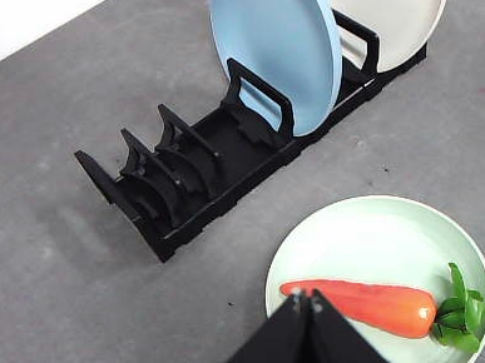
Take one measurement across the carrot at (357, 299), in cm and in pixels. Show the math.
Actual size ≈ 13.4 cm
Endpoints: (289, 282), (433, 318)
Size in pixels = √((433 − 289)² + (318 − 282)²) = 148 px
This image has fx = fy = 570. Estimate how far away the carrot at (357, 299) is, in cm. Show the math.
Distance from the camera = focal length × actual size ÷ size in pixels = 570 × 13.4 ÷ 148 = 51.6 cm
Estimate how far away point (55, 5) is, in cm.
81.7
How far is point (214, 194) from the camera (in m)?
0.595
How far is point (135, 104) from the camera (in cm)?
72.0
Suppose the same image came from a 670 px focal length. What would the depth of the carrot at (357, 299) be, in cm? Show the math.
Distance from the camera = focal length × actual size ÷ size in pixels = 670 × 13.4 ÷ 148 = 60.7 cm
